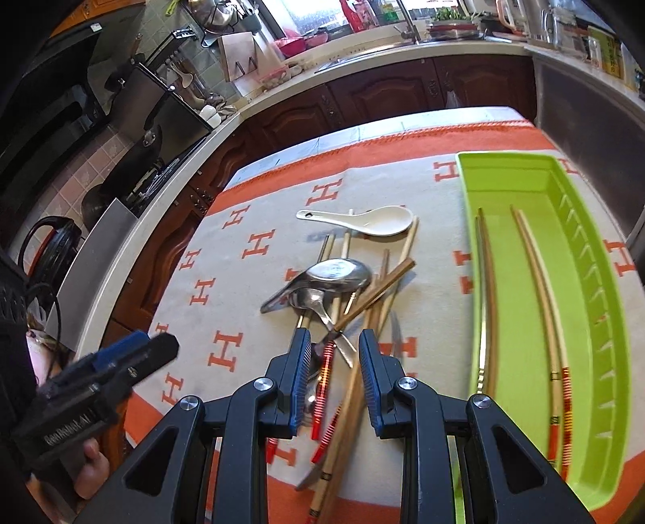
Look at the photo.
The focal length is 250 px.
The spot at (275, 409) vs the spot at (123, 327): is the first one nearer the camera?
Yes.
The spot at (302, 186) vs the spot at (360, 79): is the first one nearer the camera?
Yes.
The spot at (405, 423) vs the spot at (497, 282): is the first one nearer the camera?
Yes.
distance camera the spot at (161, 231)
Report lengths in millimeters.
485
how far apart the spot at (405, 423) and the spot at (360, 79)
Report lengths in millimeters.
893
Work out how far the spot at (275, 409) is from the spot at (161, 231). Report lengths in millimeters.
592
